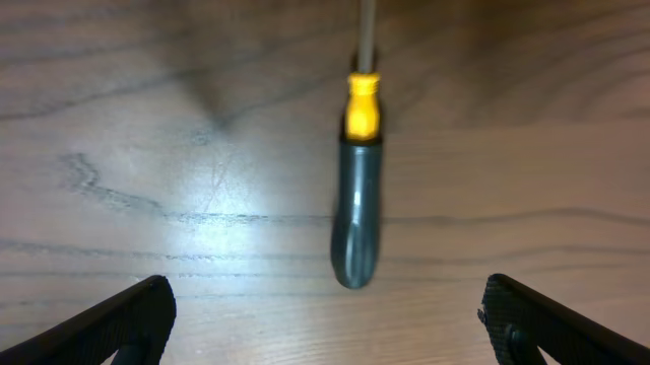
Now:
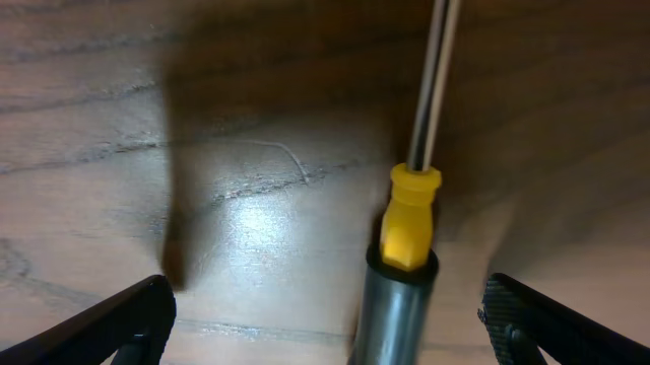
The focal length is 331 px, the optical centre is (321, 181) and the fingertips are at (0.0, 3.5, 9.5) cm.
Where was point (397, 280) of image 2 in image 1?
[358, 145]
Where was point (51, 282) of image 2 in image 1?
[112, 189]
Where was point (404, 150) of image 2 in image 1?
[356, 64]
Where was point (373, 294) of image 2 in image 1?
[344, 161]
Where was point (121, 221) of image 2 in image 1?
[168, 133]
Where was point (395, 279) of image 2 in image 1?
[357, 145]
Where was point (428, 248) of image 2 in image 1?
[376, 125]
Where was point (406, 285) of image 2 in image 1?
[365, 147]
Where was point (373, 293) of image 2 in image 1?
[344, 160]
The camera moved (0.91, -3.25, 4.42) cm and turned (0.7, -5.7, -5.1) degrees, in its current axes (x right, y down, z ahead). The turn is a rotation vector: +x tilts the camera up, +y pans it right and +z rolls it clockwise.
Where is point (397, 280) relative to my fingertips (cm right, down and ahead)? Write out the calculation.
Same point in image 1: (358, 145)
Lens distortion: small
Corrected for the turn = (358, 145) rotated by (-0.7, 5.7, 5.1) degrees = (395, 153)
Parallax in y = 153 − 280 = -127 px
Pixels from centre = 153 − 181 = -28 px
Depth = (focal length × move down − pixels from centre × move ahead) ÷ parallax = (331 × (-3.25) − (-28) × 4.42) ÷ (-127) = (-1075.75 − (-123.76)) ÷ (-127) = -951.99 ÷ (-127) = 7.5 cm
Right of the camera = (x − centre x) × depth ÷ focal length = (397 − 321) × 7.5 ÷ 331 = 1.7 cm
Down from the camera = (y − centre y) × depth ÷ focal length = (280 − 181) × 7.5 ÷ 331 = 2.2 cm
From the fingertips = (right, down, depth) − fingertips = (1.7, 2.2, 7.5) − (0.0, 3.5, 9.5) = (1.7, -1.3, -2.0) cm
If I closed now, would that point be between the fingertips? no
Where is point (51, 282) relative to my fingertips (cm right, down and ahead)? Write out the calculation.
Same point in image 1: (112, 189)
Lens distortion: small
Corrected for the turn = (112, 189) rotated by (-0.7, 5.7, 5.1) degrees = (155, 176)
Parallax in y = 176 − 282 = -106 px
Pixels from centre = 176 − 181 = -5 px
Depth = (focal length × move down − pixels from centre × move ahead) ÷ parallax = (331 × (-3.25) − (-5) × 4.42) ÷ (-106) = (-1075.75 − (-22.1)) ÷ (-106) = -1053.65 ÷ (-106) = 9.9 cm
Right of the camera = (x − centre x) × depth ÷ focal length = (51 − 321) × 9.9 ÷ 331 = -8.1 cm
Down from the camera = (y − centre y) × depth ÷ focal length = (282 − 181) × 9.9 ÷ 331 = 3.0 cm
From the fingertips = (right, down, depth) − fingertips = (-8.1, 3.0, 9.9) − (0.0, 3.5, 9.5) = (-8.1, -0.5, 0.4) cm
If I closed now, would that point be between the fingertips? no
